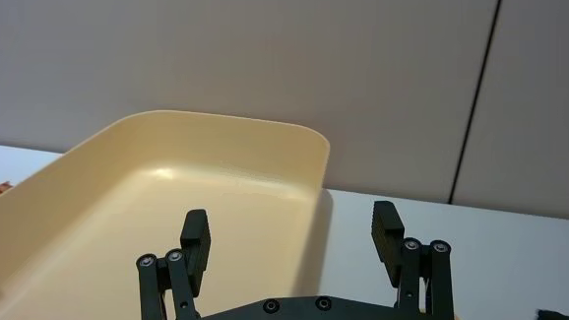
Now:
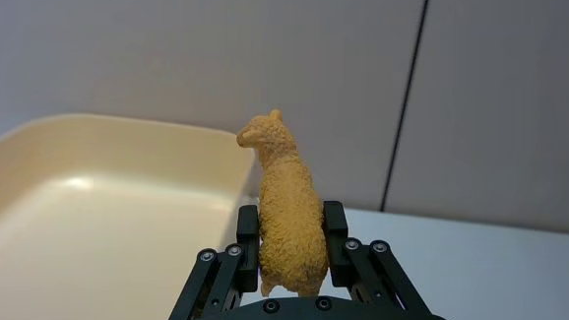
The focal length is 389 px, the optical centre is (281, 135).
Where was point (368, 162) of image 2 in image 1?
[438, 156]
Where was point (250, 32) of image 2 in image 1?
[327, 31]
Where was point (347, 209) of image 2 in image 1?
[414, 202]
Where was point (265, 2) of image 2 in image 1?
[342, 3]
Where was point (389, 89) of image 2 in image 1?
[461, 83]
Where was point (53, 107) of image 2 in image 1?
[141, 104]
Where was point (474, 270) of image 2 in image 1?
[550, 263]
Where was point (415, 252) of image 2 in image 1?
[488, 244]
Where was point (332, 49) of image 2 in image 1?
[406, 46]
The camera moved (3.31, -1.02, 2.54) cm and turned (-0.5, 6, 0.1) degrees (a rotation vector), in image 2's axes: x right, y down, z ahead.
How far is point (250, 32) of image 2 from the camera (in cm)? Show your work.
In image 1: (327, 31)
Lens distortion: small
Corrected for the turn = (327, 31) rotated by (0.5, -6, -0.1) degrees = (286, 28)
Shift in x = 286 − 250 = 36 px
Pixels from centre = 286 − 281 = 5 px
Depth = (focal length × move right − pixels from centre × move ahead) ÷ shift = (389 × 3.31 − 5 × 2.54) ÷ 36 = (1287.59 − 12.7) ÷ 36 = 1274.89 ÷ 36 = 35.4 cm
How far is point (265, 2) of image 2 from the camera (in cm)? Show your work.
In image 1: (342, 3)
Lens distortion: small
Corrected for the turn = (342, 3) rotated by (0.5, -6, -0.1) degrees = (301, 1)
Shift in x = 301 − 265 = 36 px
Pixels from centre = 301 − 281 = 20 px
Depth = (focal length × move right − pixels from centre × move ahead) ÷ shift = (389 × 3.31 − 20 × 2.54) ÷ 36 = (1287.59 − 50.8) ÷ 36 = 1236.79 ÷ 36 = 34.4 cm
